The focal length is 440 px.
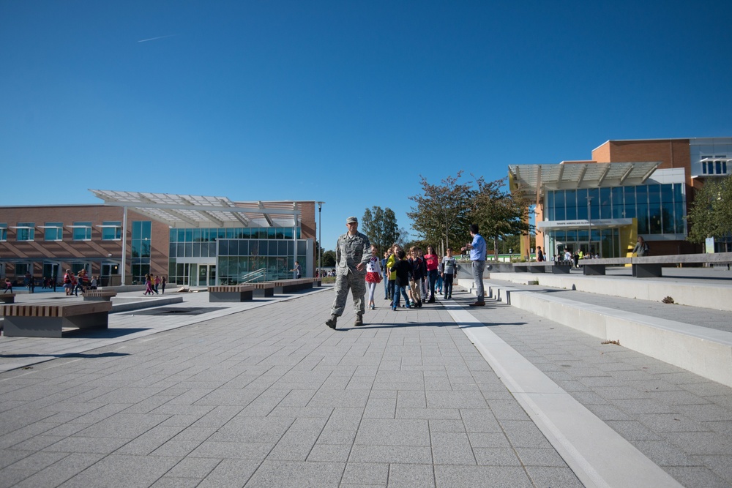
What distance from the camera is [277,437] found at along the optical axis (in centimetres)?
297

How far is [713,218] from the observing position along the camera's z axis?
37.4 metres

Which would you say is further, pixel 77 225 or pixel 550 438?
pixel 77 225

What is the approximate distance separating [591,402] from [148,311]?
11849mm

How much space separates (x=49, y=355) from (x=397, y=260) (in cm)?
770

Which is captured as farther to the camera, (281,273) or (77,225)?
(77,225)

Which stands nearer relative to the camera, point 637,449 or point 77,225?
point 637,449

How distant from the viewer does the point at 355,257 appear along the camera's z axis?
26.4 feet

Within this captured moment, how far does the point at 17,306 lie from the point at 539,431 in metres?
8.39

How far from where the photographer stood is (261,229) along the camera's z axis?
47750mm

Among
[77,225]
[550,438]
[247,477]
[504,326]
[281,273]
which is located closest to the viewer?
[247,477]

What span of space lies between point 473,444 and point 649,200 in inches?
1932

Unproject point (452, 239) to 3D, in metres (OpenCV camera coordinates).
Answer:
(6.26, -0.32, 31.89)

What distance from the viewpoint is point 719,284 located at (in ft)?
26.6

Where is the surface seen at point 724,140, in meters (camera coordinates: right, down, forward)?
(38.47, -11.08, 47.03)

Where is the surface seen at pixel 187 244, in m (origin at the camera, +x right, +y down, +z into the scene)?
(-20.38, 0.00, 50.09)

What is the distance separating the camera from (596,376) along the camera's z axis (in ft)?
14.1

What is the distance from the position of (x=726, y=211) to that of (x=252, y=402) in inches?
1677

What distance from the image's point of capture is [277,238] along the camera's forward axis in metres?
47.1

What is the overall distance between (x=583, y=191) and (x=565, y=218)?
3.23 meters

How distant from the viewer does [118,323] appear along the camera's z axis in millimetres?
9688

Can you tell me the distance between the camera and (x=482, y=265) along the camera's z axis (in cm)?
1017

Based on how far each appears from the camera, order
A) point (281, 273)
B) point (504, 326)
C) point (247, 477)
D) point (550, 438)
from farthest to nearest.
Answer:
point (281, 273) → point (504, 326) → point (550, 438) → point (247, 477)
